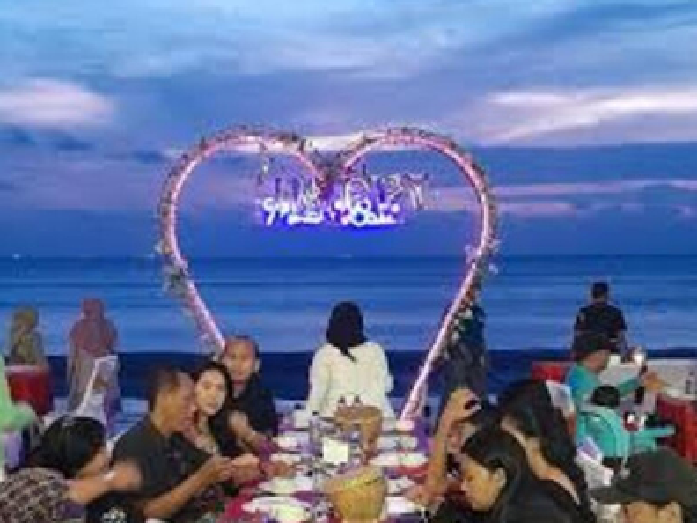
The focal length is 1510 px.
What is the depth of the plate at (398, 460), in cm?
655.5
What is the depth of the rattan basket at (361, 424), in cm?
697.1
